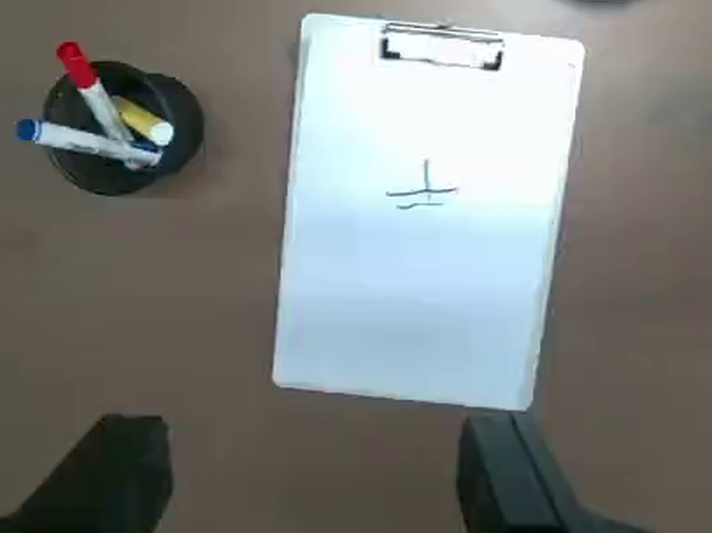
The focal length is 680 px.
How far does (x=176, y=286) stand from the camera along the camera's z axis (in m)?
0.573

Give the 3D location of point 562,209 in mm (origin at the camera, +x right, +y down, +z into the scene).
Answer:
(167, -47, 546)

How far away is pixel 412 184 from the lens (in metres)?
0.544

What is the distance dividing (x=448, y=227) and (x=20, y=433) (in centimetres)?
41.6

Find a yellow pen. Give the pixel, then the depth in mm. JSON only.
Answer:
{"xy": [142, 121], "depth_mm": 458}

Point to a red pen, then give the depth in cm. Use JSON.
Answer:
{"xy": [83, 85], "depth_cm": 43.3}

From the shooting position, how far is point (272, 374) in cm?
58.8

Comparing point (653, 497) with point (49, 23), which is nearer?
point (49, 23)

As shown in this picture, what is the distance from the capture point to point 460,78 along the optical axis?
1.713 ft

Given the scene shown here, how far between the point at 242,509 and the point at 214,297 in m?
0.195

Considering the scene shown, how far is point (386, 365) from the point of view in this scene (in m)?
0.582

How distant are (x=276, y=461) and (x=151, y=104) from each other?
1.053 ft

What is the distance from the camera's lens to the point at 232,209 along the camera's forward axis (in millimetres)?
556

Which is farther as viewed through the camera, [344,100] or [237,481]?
[237,481]

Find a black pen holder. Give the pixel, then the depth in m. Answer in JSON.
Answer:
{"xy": [169, 148], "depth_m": 0.446}

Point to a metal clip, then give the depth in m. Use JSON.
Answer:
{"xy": [444, 46], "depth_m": 0.514}

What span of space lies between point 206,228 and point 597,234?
320 millimetres

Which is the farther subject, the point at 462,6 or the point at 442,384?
the point at 442,384

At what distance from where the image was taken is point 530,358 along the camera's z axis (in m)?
0.576

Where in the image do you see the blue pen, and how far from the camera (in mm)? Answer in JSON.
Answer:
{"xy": [86, 144], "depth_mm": 458}

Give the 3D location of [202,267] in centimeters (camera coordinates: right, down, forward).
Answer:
(-12.8, 0.0, 56.9)

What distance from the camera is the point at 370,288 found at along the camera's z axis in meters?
0.566
